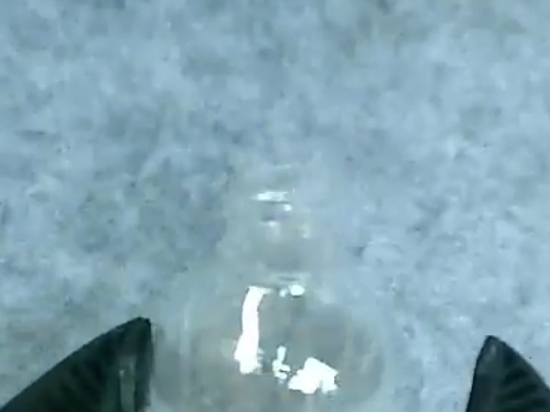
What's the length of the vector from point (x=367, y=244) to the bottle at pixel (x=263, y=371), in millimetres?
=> approx. 37 mm
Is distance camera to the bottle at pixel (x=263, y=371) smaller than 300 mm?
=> yes
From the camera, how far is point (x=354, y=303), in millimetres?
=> approx. 137 mm
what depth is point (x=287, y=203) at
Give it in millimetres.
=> approx. 127 mm
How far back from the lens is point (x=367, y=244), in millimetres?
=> approx. 131 mm
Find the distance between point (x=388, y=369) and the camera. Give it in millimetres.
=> approx. 144 mm
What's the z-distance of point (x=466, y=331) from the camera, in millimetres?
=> approx. 140 mm
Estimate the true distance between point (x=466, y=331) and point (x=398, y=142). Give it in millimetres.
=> approx. 44 mm
